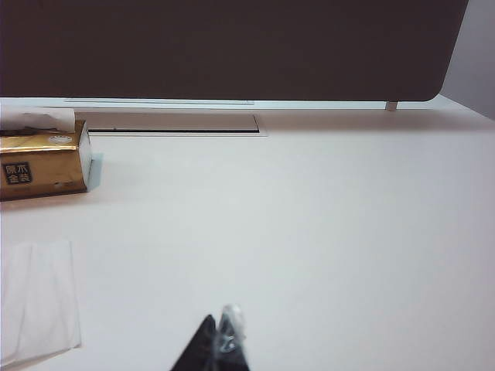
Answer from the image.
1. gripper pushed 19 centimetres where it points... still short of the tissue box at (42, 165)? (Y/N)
Y
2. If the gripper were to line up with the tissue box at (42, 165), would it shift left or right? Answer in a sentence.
To bring the tool in line with the tissue box at (42, 165), nudge it left.
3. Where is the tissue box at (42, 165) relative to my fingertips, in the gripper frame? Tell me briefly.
You'd move 23.4 centimetres left, 11.0 centimetres down and 28.5 centimetres forward.
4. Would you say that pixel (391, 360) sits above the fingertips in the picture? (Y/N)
N.
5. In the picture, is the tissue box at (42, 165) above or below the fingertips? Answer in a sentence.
The tissue box at (42, 165) appears above the fingertips in the picture.
